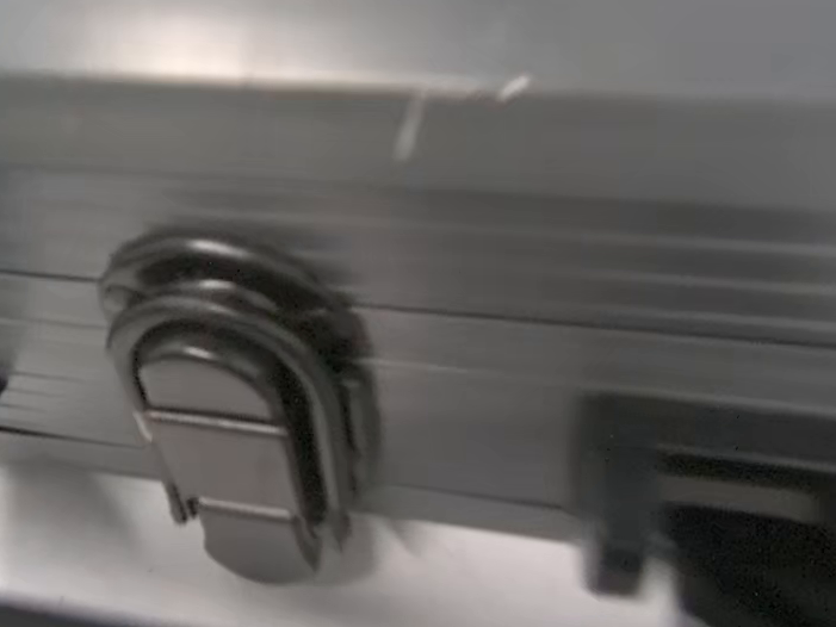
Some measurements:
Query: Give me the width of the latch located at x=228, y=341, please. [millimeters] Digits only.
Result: 27
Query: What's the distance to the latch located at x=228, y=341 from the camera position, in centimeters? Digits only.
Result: 8.0
